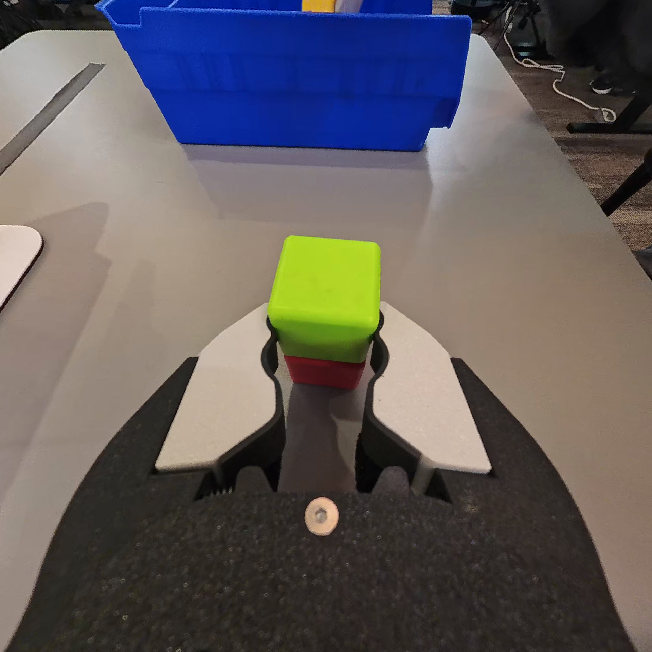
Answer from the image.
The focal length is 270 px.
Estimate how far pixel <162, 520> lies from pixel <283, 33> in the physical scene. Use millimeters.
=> 304 millimeters
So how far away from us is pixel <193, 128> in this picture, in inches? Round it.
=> 11 inches
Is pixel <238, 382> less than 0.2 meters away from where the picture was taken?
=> Yes
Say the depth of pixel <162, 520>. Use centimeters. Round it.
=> 5 centimeters
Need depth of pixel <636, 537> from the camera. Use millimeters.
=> 134 millimeters
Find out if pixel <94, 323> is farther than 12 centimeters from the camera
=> Yes
